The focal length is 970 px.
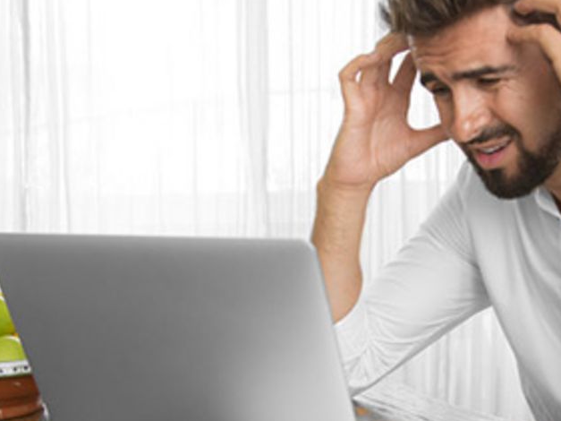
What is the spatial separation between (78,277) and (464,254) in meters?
0.80

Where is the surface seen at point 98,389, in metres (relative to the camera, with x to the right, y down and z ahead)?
(-0.17, 0.17, 0.93)

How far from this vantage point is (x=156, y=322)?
2.75 ft

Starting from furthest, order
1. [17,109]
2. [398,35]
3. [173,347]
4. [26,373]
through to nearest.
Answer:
[17,109] → [398,35] → [26,373] → [173,347]

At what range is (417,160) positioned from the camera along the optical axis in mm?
3201

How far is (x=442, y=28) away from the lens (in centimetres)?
128

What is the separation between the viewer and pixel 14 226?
2.83 meters

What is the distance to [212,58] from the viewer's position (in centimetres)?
299

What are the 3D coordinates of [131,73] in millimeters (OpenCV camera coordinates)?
(-434, -403, 2907)

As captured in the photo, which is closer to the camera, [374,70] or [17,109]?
[374,70]

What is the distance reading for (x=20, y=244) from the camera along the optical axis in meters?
0.92

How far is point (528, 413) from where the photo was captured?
332 cm

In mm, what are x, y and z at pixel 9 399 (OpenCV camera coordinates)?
(-333, 234, 1217)

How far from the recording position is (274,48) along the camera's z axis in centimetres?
307

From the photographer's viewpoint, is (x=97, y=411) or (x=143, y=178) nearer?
(x=97, y=411)

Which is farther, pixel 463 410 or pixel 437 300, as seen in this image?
pixel 437 300

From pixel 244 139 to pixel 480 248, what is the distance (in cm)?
164

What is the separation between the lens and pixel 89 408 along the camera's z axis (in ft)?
3.10

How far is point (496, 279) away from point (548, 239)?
0.11m

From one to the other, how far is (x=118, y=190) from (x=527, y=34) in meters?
1.93

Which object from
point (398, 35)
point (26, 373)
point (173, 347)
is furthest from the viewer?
point (398, 35)

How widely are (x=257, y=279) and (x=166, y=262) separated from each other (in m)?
0.09

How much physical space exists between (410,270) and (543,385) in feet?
0.94
